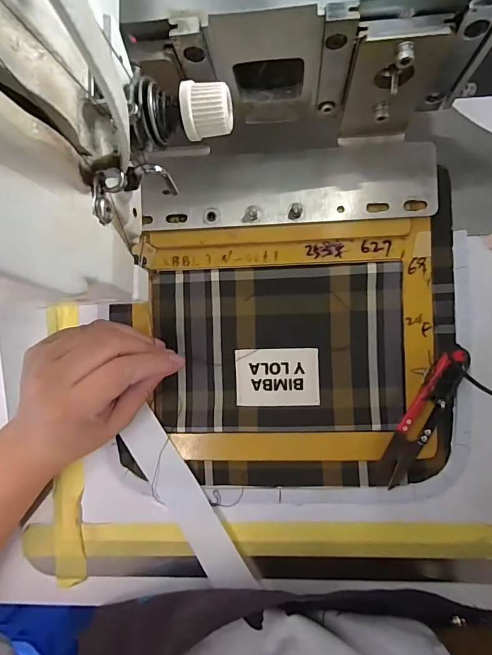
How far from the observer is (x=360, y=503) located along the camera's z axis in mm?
269

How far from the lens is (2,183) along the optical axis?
0.085m

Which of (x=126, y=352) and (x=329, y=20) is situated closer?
(x=329, y=20)

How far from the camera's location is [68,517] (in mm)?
294

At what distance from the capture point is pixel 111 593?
29.3 cm

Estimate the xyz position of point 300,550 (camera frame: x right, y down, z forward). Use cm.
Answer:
(4.0, 16.4, 27.9)

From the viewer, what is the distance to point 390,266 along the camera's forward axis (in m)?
0.268

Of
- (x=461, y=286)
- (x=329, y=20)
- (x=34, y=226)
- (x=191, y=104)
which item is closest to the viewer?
(x=34, y=226)

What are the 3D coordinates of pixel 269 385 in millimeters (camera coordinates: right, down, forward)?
(17, 42, 279)

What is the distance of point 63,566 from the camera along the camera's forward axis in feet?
0.960

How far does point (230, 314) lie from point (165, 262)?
0.200 feet

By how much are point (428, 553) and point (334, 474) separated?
0.084m

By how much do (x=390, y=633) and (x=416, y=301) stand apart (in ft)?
0.697

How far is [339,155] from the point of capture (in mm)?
267

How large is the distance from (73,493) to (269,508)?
0.149 m

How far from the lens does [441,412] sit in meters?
0.264

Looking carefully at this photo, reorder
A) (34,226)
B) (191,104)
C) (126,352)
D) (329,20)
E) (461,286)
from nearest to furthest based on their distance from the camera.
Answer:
(34,226), (191,104), (329,20), (126,352), (461,286)

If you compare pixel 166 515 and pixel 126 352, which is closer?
pixel 126 352

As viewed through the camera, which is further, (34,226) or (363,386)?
(363,386)

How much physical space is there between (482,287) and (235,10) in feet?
0.739

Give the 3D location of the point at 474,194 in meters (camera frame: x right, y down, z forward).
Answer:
(0.161, -0.094, 0.268)

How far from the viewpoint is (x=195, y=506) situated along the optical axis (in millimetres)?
281

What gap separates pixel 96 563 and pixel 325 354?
233 mm
